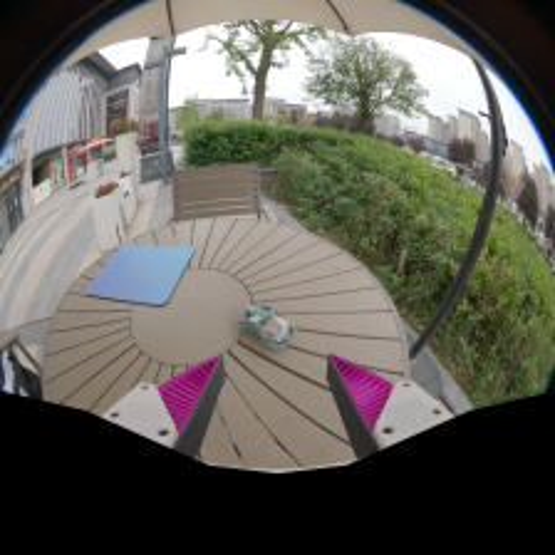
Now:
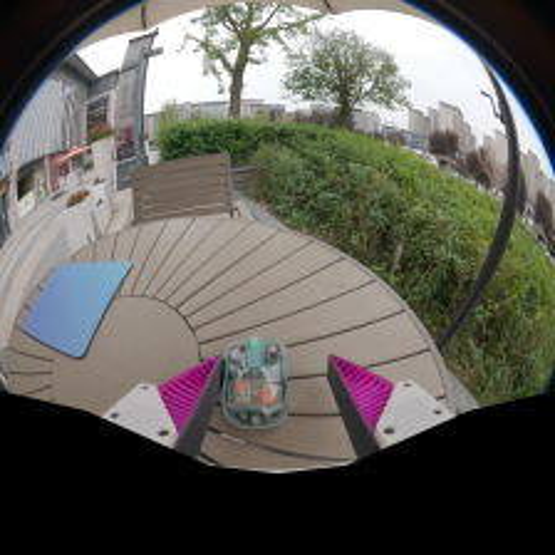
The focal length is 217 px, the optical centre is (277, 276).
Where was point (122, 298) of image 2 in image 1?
[192, 270]
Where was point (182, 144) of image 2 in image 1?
[207, 144]
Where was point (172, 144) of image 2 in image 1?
[197, 144]
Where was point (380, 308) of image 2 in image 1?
[360, 284]
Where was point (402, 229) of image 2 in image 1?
[407, 235]
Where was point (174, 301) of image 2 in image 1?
[232, 271]
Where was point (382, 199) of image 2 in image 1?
[392, 207]
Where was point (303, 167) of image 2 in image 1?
[322, 172]
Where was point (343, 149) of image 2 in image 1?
[360, 157]
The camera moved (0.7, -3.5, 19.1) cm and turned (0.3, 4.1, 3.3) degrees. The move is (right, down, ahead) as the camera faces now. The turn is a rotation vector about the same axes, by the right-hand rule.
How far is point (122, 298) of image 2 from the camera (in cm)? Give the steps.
In image 1: (192, 270)
Lens distortion: too large to triangulate
Depth ~ 26.6 cm
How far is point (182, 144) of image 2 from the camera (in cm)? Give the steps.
In image 1: (207, 144)
Lens distortion: too large to triangulate
Depth ~ 251.5 cm
